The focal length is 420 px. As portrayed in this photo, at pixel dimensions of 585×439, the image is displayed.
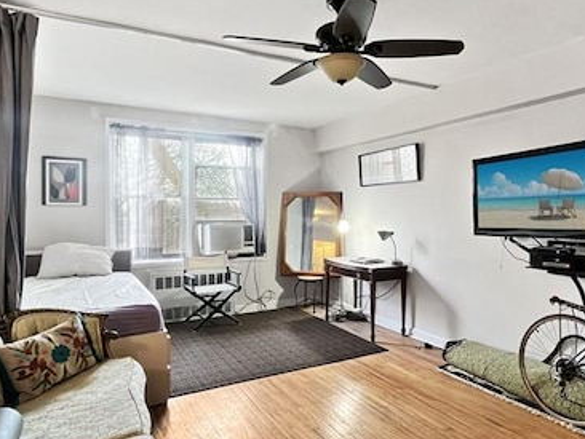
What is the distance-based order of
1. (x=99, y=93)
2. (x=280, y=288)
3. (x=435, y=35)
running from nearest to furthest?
(x=435, y=35)
(x=99, y=93)
(x=280, y=288)

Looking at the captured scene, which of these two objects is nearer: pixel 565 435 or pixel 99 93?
pixel 565 435

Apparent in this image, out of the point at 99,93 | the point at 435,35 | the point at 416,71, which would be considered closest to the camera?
the point at 435,35

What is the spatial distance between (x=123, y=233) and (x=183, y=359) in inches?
79.3

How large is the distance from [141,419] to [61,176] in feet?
12.2

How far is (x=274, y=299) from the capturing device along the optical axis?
5978 mm

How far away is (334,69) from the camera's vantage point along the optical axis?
2.40m

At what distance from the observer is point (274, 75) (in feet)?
12.7

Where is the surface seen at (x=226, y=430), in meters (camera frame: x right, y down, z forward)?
(-0.40, 1.33, 2.62)

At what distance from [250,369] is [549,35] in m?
3.43

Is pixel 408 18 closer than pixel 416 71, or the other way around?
pixel 408 18

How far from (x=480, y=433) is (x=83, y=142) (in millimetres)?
4851

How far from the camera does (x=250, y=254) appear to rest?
231 inches

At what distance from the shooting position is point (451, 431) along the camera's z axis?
2478 millimetres

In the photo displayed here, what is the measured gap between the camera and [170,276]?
541 cm

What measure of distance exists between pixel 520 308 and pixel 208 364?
274 cm

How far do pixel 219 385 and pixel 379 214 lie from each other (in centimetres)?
280

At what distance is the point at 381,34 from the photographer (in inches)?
113

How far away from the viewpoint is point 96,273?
454cm

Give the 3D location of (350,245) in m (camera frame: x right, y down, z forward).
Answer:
(0.83, 0.36, 5.67)

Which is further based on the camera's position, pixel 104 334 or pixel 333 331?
pixel 333 331

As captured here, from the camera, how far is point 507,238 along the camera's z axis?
11.2 feet

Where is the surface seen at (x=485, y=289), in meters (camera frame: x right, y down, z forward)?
(1.77, 0.65, 3.65)
